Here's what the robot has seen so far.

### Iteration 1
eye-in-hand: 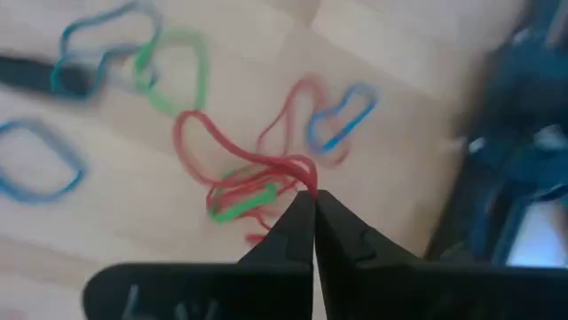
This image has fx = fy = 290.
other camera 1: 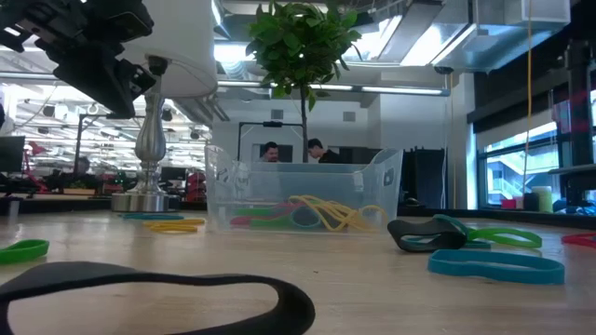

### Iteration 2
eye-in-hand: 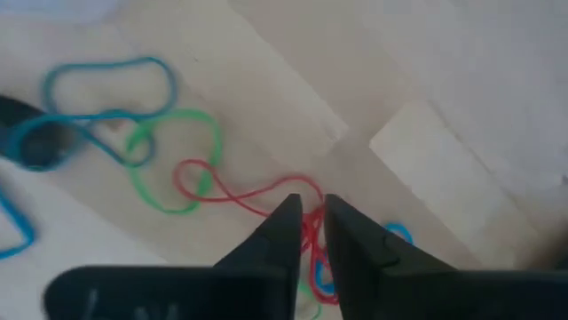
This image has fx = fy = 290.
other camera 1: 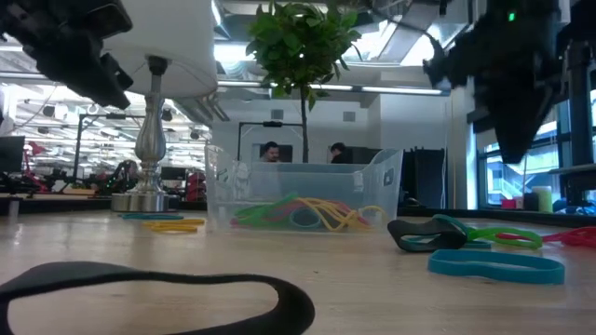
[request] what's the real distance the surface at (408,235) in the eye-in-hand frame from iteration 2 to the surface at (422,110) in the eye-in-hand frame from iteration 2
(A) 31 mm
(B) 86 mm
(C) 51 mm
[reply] (B) 86 mm
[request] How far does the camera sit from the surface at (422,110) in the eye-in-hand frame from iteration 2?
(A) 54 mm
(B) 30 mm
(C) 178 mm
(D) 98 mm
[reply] (C) 178 mm
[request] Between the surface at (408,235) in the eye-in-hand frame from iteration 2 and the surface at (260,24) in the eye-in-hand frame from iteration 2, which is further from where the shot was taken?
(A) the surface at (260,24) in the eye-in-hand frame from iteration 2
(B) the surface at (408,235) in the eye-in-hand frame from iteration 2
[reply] (B) the surface at (408,235) in the eye-in-hand frame from iteration 2
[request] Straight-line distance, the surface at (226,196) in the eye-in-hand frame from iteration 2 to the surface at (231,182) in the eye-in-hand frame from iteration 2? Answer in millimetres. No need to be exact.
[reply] 9 mm
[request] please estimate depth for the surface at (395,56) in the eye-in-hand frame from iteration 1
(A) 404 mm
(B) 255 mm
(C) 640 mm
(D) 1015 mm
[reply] (B) 255 mm
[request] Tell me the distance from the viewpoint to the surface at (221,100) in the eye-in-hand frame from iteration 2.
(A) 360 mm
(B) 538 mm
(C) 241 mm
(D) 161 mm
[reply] (D) 161 mm
